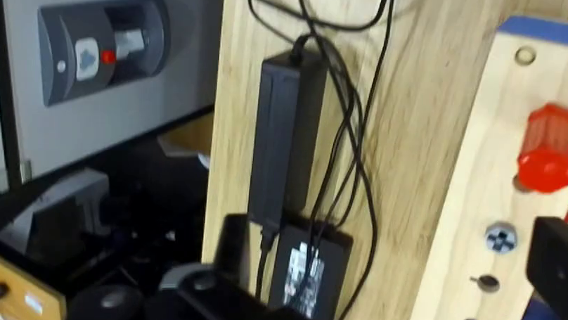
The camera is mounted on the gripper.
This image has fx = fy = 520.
[INFO] the red-handled screwdriver at pixel (547, 153) depth value: 23.1 centimetres
[INFO] the point at (424, 135) depth value: 45.8 centimetres
[INFO] the silver cross-head bolt at pixel (500, 238) depth value: 32.4 centimetres
[INFO] the point at (385, 46) depth value: 44.6 centimetres
[INFO] the point at (97, 169) depth value: 201.6 centimetres
